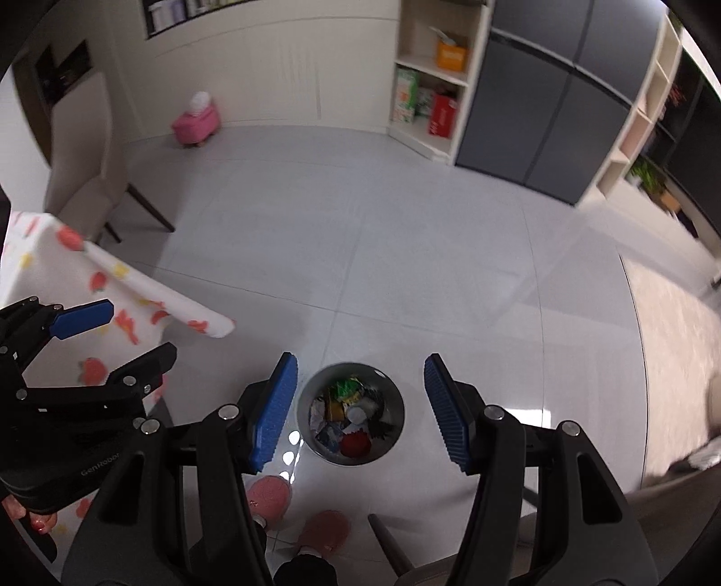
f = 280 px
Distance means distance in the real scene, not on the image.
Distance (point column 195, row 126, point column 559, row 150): 2.1 m
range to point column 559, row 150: 1.0 m
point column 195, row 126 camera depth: 1.3 m
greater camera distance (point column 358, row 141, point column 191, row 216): point column 358, row 141
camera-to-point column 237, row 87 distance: 1.3 m
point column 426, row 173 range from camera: 1.3 m
